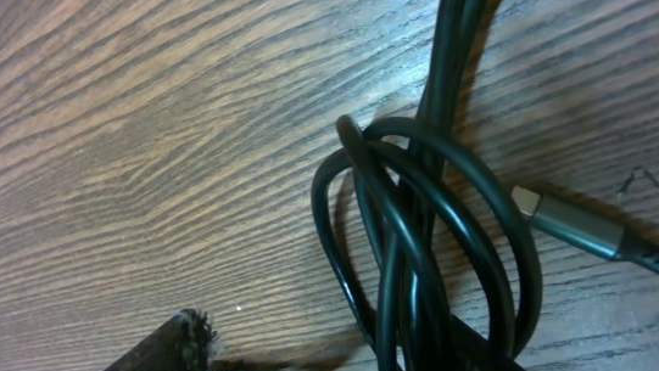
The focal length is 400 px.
What depth would a depth sensor at the camera report for the point at (191,76)? Reply in plain English.
Depth: 0.144 m.
As seen in the photo, which lies farther from the camera: the silver plug at (560,220) or the point at (352,245)? Reply in plain English.
The point at (352,245), it's more distant.
Where along the depth axis is the point at (290,358), counting from the camera? Reply in plain English.
0.157 m.
Compared with the point at (377,348), is the point at (180,230) closer to the camera?
no
Can you see whether the point at (50,285) or the point at (211,221) is farther from the camera? Reply in plain English.
The point at (50,285) is deeper.
